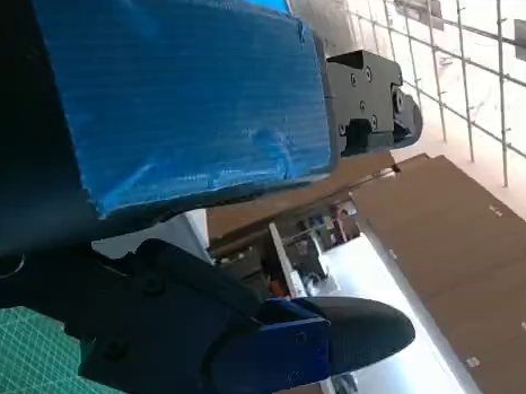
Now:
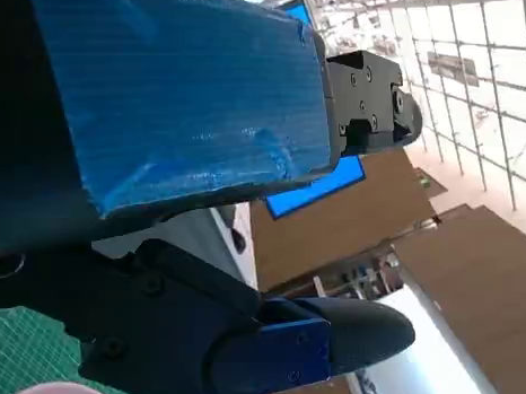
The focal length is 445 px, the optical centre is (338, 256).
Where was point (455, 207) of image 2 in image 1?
[414, 156]
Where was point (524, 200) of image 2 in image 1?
[481, 151]
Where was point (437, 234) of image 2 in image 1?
[396, 183]
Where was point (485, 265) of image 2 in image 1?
[442, 216]
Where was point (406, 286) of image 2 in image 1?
[363, 234]
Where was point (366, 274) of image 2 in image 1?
[323, 222]
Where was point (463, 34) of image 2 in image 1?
out of view
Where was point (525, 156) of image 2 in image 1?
[486, 106]
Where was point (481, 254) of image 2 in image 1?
[438, 204]
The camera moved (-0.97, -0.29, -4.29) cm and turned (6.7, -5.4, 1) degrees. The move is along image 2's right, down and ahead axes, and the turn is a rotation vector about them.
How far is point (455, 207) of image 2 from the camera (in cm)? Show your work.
In image 1: (414, 156)
Lens distortion: small
With the camera's turn undone = (414, 156) rotated by (-6.7, 5.4, -1) degrees = (455, 206)
Disparity in y = 206 − 207 = -1 px, too small to triangulate
Depth ≈ 455.8 cm
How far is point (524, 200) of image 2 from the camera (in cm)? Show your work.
In image 1: (481, 151)
Lens distortion: small
With the camera's turn undone = (481, 151) rotated by (-6.7, 5.4, -1) degrees = (524, 199)
Disparity in y = 199 − 200 = -1 px, too small to triangulate
Depth ≈ 426.8 cm
